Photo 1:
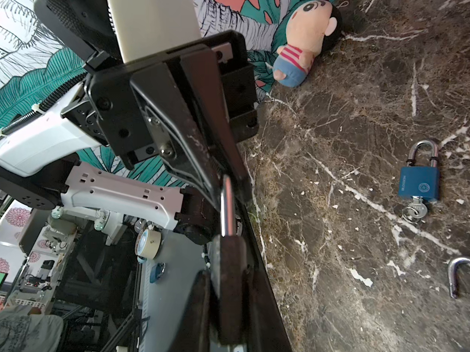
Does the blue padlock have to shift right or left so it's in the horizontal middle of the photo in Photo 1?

left

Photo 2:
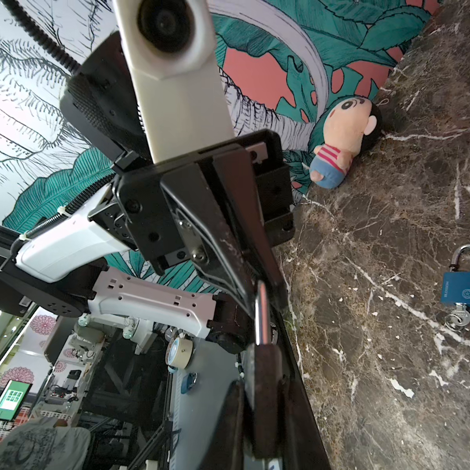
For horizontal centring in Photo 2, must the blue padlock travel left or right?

left

